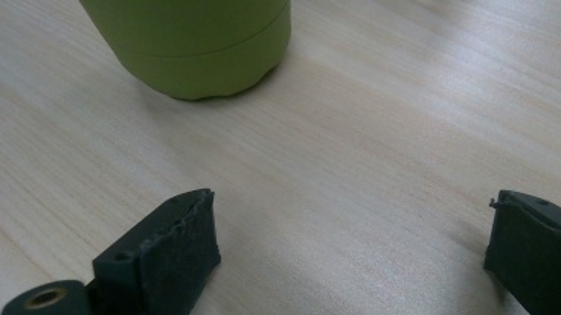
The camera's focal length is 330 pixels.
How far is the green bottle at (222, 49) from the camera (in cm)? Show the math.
Physical span: about 5.9 cm
Opposite edges: (113, 49), (284, 49)
Span in pixels = 284 - 113 = 171 px
Distance from the camera = focal length * physical span / span in pixels = 330 * 5.9 / 171 = 11.4 cm
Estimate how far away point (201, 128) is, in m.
0.126
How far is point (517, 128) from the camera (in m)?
0.127
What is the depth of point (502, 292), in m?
0.099
